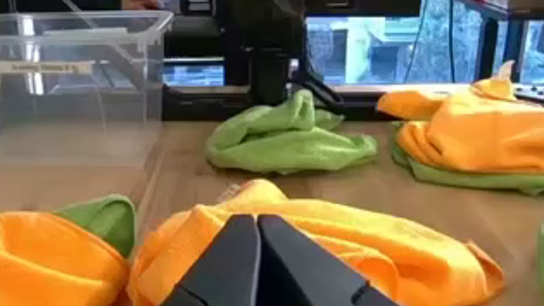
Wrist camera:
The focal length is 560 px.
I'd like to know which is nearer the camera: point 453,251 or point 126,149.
It looks like point 453,251 is nearer.
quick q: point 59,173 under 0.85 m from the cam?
yes
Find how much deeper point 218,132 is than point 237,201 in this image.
Point 218,132 sits 0.185 m further back.
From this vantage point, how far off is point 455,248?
Depth: 0.408 m.
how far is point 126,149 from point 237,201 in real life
0.228 m or so.
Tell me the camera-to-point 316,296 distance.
Looks like 0.073 m.
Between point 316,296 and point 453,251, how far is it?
Straight line: 0.348 m.
